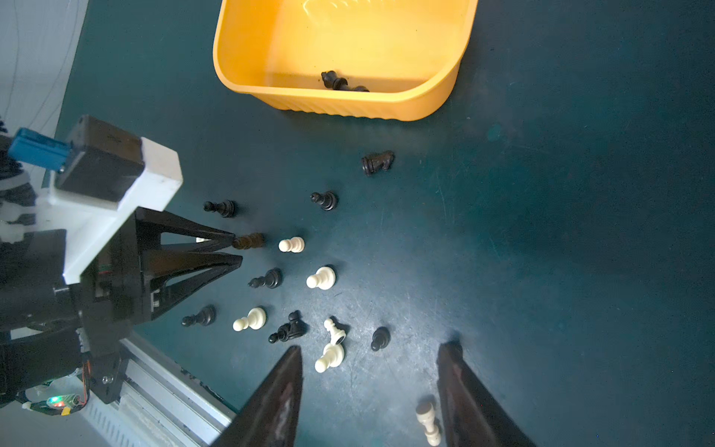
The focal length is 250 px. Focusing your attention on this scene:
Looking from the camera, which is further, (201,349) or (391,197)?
(201,349)

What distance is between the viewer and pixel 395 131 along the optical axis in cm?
25.7

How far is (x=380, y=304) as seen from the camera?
0.246 metres

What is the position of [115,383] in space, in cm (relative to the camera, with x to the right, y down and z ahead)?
(-33.9, 21.0, 34.6)

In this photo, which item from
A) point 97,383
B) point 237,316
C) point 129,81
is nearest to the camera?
point 237,316

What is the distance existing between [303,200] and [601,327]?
0.283 m

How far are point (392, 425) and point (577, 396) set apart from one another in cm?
15.1

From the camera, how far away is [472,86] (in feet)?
0.772

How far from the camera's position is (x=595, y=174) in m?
0.199

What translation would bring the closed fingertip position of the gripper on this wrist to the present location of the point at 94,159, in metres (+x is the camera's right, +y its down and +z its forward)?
(-0.131, -0.078, 0.027)

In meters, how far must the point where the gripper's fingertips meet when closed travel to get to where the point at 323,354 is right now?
0.188

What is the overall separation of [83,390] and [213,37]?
0.508m

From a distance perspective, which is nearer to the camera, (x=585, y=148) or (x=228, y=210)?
(x=585, y=148)

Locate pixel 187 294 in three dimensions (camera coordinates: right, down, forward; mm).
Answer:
(-142, 57, 205)

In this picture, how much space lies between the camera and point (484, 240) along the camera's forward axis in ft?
0.724

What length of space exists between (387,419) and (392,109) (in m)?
0.262

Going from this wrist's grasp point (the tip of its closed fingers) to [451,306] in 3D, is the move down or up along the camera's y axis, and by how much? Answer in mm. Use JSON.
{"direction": "down", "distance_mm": 21}

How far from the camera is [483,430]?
6.0 cm

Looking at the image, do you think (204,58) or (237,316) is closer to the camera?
(237,316)

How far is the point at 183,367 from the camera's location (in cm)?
32.3

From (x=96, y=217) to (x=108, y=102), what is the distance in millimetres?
442

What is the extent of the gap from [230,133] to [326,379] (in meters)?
0.302

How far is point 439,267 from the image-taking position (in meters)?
0.231

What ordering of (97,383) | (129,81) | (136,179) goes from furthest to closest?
1. (129,81)
2. (97,383)
3. (136,179)

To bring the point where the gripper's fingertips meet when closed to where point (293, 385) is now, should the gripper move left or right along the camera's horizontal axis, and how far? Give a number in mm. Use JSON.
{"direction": "left", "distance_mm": 24}

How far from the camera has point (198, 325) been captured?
321 millimetres

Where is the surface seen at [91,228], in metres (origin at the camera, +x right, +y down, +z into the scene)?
(-0.160, 0.005, 0.149)
